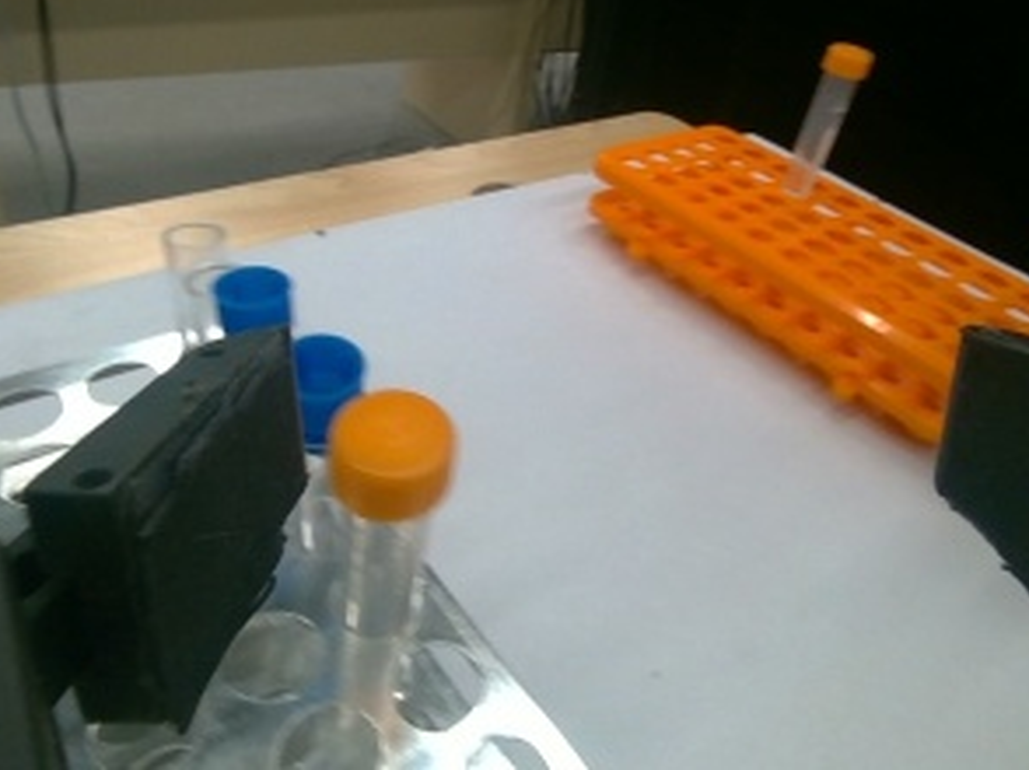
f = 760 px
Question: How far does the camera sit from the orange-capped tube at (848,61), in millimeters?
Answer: Roughly 384 millimeters from the viewpoint.

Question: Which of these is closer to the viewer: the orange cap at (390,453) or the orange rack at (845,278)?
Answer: The orange cap, I think.

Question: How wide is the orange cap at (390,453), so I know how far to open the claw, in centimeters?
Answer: That'd be about 2.0 centimeters.

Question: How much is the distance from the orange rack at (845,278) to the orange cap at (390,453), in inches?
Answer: It comes to 11.9 inches.

